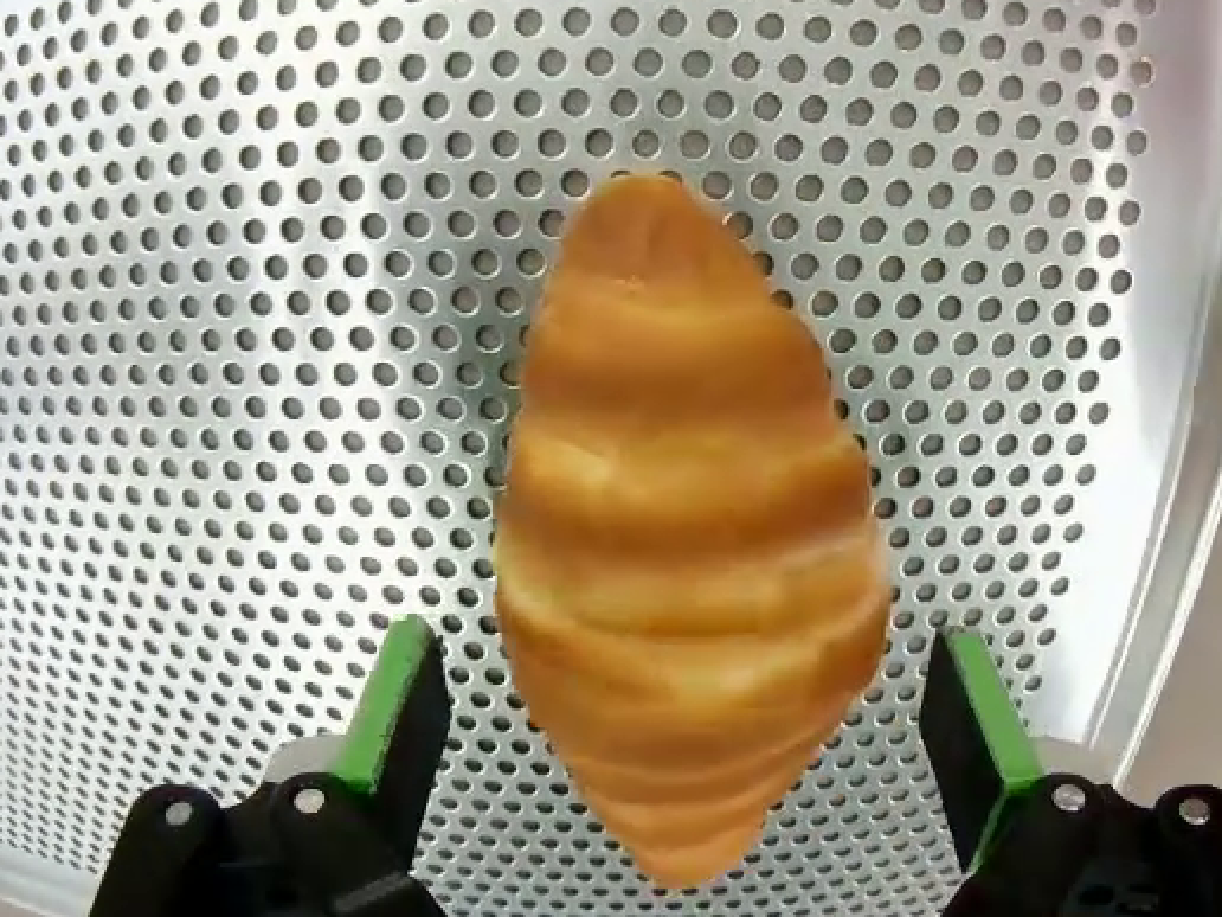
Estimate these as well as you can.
The span of the golden croissant-shaped bread from edge to edge is 62 mm.
The golden croissant-shaped bread sits 123 mm from the camera.
The perforated metal tray appears at a camera distance of 140 mm.
